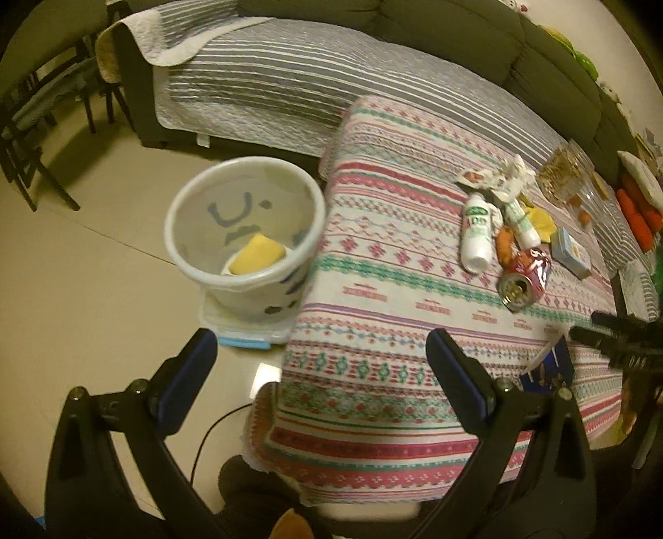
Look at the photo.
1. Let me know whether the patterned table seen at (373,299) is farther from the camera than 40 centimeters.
Nope
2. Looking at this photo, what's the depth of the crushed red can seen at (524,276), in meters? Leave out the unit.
0.214
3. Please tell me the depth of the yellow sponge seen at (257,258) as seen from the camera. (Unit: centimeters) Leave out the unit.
40.5
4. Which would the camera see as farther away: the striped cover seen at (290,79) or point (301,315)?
striped cover seen at (290,79)
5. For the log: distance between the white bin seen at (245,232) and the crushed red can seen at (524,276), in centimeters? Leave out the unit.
41.4
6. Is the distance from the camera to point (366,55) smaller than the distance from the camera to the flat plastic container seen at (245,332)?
Nope
